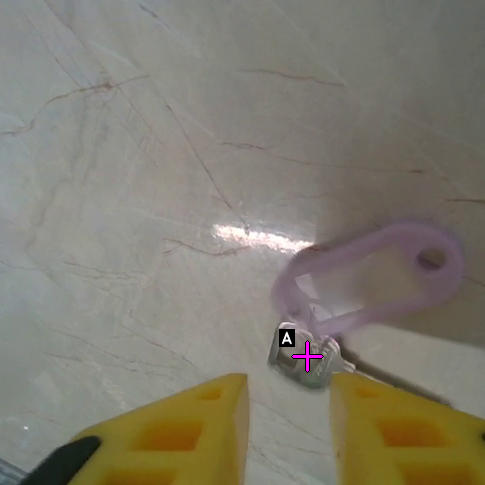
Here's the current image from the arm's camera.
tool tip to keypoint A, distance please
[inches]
1.1 inches away.
